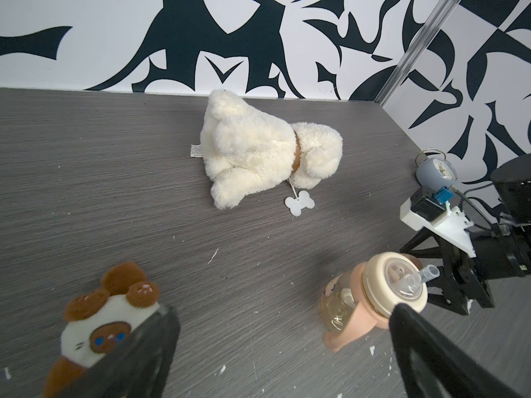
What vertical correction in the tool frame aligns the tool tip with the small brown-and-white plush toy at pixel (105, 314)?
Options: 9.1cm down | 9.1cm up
9.1cm down
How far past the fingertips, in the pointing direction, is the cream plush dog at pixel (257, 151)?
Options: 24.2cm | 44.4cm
24.2cm
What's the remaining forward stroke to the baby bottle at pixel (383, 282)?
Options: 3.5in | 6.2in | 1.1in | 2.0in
3.5in
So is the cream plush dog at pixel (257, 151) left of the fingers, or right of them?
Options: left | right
left
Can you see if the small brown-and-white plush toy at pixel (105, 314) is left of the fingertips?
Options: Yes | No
Yes
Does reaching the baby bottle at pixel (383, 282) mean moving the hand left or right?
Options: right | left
right
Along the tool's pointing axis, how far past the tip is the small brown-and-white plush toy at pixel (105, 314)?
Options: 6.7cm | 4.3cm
6.7cm
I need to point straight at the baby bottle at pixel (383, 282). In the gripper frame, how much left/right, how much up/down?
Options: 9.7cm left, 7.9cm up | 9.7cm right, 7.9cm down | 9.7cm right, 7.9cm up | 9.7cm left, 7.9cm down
9.7cm right, 7.9cm down
